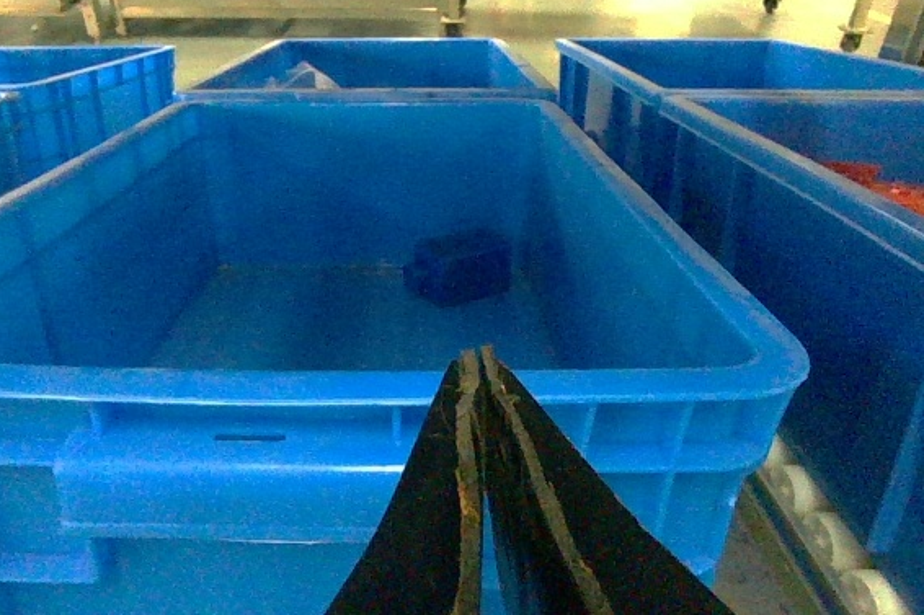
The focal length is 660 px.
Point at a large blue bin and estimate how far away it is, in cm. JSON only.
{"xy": [407, 67], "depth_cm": 97.8}
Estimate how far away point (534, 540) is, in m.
0.07
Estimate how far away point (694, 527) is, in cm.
20.2
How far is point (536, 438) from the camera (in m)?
0.08
